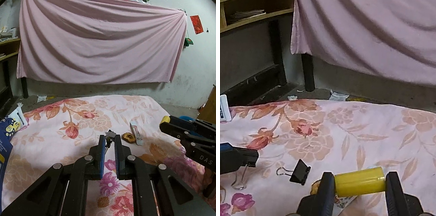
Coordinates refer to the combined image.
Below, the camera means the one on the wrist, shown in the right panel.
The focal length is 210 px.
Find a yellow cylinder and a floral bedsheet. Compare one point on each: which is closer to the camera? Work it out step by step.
Yellow cylinder: at (359, 182), depth ≈ 11.8 cm
Floral bedsheet: at (429, 143), depth ≈ 22.6 cm
Depths: 11.8 < 22.6
Answer: yellow cylinder
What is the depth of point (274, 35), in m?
1.315
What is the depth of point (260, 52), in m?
1.305
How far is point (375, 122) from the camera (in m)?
0.262
